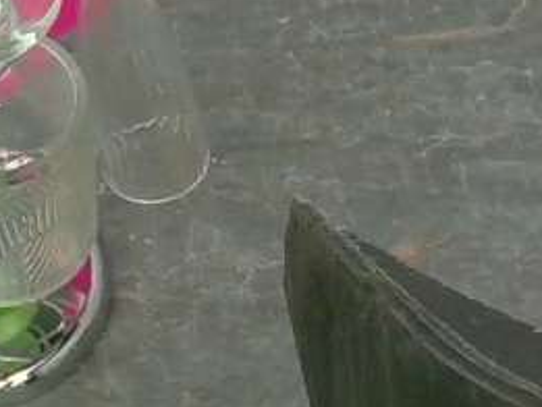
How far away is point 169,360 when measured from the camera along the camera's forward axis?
53.8 cm

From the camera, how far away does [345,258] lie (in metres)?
0.121

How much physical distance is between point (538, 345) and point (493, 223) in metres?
0.504

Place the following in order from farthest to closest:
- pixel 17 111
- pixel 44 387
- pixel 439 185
1. pixel 439 185
2. pixel 44 387
3. pixel 17 111

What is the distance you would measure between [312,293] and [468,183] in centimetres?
48.2

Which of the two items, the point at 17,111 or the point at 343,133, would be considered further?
the point at 343,133

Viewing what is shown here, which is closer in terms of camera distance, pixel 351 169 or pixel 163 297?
pixel 163 297

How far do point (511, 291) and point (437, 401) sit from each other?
491 mm

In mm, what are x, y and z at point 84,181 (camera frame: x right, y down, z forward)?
(-61, -7, 289)

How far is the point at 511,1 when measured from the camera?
2.234 feet

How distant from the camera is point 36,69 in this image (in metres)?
0.251

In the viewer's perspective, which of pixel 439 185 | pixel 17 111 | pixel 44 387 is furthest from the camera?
pixel 439 185

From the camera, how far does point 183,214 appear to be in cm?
58.8

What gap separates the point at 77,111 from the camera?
0.267 m

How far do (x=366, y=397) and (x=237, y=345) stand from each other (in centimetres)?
43.7

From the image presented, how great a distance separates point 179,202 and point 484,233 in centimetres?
18.8

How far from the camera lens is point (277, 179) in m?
0.602

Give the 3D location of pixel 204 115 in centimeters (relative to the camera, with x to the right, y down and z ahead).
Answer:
(-4.8, -6.1, 62.7)

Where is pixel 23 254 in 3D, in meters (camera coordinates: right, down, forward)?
(-0.081, 0.017, 0.288)

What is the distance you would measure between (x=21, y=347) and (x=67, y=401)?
0.135 feet

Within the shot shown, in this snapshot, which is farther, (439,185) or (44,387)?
(439,185)

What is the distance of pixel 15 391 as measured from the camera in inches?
20.61

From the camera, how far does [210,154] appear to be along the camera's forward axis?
2.006 feet
